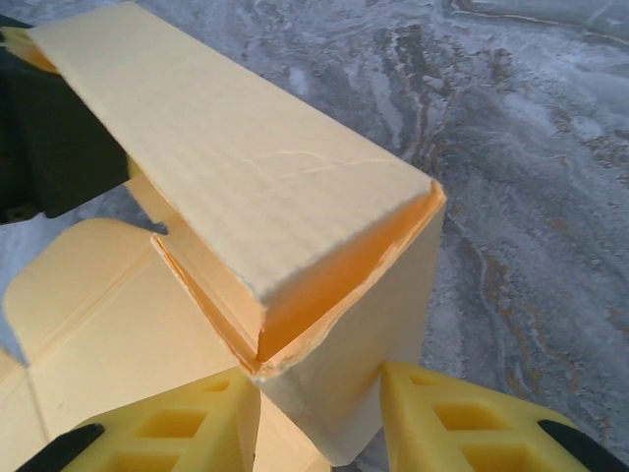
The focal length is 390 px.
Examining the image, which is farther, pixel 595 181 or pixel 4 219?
pixel 595 181

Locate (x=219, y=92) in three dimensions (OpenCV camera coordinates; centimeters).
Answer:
(-2.7, -4.0, 10.7)

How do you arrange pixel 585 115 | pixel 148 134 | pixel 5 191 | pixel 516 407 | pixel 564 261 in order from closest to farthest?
pixel 516 407 → pixel 148 134 → pixel 5 191 → pixel 564 261 → pixel 585 115

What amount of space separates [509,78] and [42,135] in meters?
0.25

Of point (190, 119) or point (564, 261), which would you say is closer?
point (190, 119)

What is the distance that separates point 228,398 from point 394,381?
0.112 ft

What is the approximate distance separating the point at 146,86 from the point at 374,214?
80 millimetres

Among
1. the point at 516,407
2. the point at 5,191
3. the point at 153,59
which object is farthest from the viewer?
the point at 5,191

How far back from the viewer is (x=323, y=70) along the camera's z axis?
284 millimetres

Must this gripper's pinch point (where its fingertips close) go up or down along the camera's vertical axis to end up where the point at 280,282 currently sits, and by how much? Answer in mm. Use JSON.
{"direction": "up", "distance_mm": 27}

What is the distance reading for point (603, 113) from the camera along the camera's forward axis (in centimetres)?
21.2

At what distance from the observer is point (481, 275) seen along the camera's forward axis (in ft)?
0.61

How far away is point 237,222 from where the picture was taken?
2.97 inches

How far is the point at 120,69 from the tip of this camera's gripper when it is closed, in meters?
0.11

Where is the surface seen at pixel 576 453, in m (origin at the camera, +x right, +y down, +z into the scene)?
(0.038, 0.031, 0.055)

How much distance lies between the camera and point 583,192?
0.636ft

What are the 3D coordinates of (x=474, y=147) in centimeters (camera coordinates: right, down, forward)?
(9.2, -5.2, 22.2)

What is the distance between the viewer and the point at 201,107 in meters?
0.10

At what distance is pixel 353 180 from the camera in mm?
81

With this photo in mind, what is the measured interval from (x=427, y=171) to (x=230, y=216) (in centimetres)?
17.1

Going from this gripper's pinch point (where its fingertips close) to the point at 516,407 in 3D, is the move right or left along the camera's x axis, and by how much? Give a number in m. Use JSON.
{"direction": "right", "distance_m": 0.035}

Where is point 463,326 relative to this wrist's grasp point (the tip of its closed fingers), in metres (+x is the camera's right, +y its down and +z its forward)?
(0.068, 0.007, 0.085)

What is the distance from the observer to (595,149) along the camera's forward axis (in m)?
0.20

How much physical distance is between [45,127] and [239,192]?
3.82 inches

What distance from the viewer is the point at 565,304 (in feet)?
0.56

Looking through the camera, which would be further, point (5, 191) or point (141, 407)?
point (5, 191)

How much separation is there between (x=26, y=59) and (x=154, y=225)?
13.7cm
